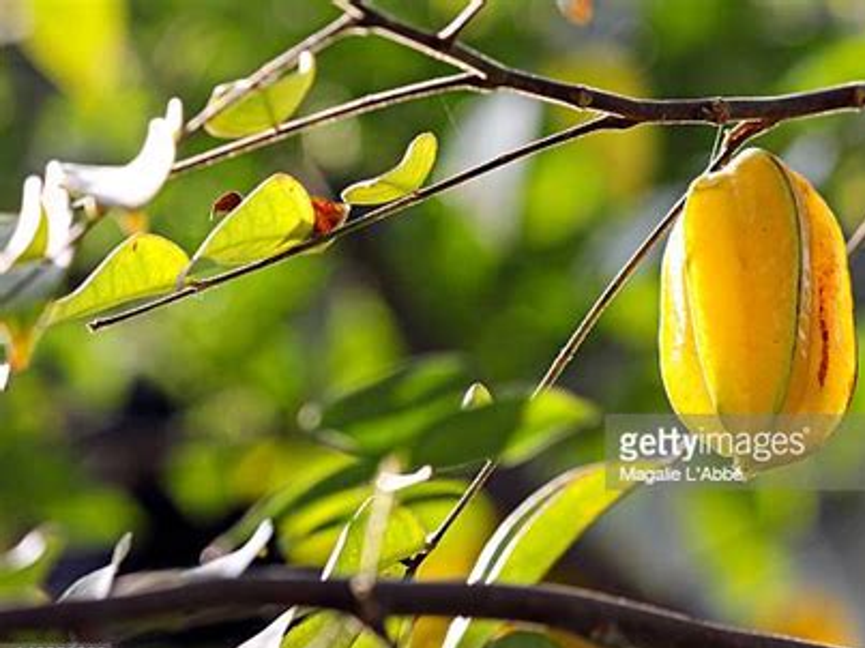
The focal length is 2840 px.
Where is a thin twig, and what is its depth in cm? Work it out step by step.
Pixel: (368, 219)
Edges: (89, 327), (625, 121)
Span in the image = √((625 - 89)² + (327 - 121)²) = 574 px
Real span ≈ 16.5 cm
Depth = focal length × real span / span in the image = 2840 × 16.5 / 574 = 81.6 cm
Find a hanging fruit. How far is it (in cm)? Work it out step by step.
Pixel: (758, 307)
Edges: (745, 153), (767, 466)
Span in the image = √((767 - 745)² + (466 - 153)²) = 314 px
Real span ≈ 9.5 cm
Depth = focal length × real span / span in the image = 2840 × 9.5 / 314 = 85.9 cm
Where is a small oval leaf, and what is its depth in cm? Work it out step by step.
Pixel: (125, 277)
Edges: (46, 320), (181, 249)
Span in the image = √((181 - 46)² + (320 - 249)²) = 153 px
Real span ≈ 4.4 cm
Depth = focal length × real span / span in the image = 2840 × 4.4 / 153 = 81.7 cm
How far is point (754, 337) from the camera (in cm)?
85.8
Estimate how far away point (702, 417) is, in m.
0.869
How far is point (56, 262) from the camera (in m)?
0.766
